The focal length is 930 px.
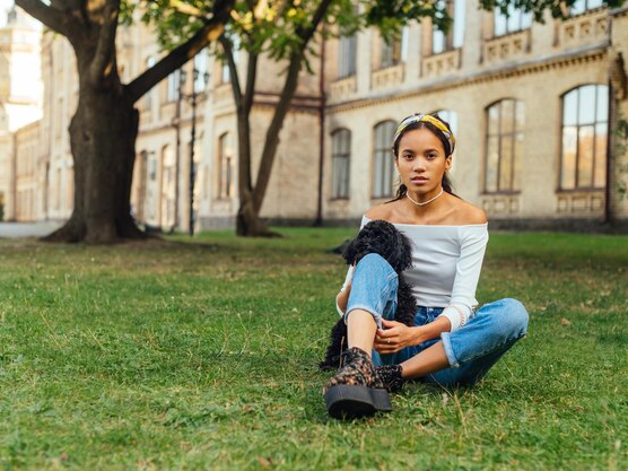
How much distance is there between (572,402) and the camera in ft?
13.8

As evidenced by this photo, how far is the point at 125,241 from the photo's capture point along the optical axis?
18.0 metres

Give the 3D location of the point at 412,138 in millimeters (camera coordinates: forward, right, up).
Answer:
(4275, 454, 446)

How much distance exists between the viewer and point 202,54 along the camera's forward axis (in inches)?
1763

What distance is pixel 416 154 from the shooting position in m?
4.32

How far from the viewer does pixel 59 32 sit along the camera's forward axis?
17.9 m

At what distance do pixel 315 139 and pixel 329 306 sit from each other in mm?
32352

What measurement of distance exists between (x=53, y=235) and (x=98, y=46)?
170 inches

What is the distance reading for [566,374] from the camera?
16.4 feet

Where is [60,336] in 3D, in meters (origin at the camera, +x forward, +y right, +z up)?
(5.78, -1.57, -0.62)

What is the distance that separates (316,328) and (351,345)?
2.72m

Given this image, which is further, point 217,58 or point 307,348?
point 217,58

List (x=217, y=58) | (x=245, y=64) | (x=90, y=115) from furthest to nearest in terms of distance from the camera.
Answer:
(x=245, y=64) > (x=217, y=58) > (x=90, y=115)

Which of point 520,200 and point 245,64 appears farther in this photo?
point 245,64

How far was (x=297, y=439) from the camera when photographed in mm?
3373

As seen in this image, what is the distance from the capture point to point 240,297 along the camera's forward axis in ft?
28.4

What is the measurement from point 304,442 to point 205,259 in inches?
453

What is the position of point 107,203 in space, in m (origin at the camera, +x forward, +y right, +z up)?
(17.94, -3.96, 0.61)

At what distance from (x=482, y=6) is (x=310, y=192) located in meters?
24.4

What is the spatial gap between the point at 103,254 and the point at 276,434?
11.8 metres

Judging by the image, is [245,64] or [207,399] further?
[245,64]

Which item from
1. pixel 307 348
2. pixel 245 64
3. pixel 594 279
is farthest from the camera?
pixel 245 64

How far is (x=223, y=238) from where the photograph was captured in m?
25.2
